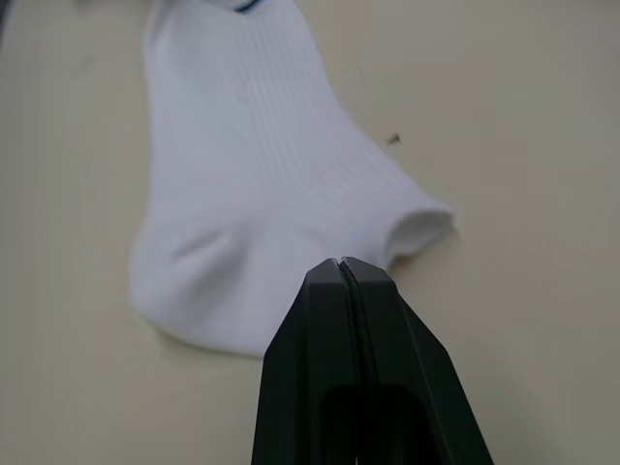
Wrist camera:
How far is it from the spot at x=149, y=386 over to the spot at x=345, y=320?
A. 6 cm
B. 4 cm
A
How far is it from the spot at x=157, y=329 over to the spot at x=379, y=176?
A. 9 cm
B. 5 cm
A
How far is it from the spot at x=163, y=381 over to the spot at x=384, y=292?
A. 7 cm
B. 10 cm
A
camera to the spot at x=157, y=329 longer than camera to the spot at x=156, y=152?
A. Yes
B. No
B
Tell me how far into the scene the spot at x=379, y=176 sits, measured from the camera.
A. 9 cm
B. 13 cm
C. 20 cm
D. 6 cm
B
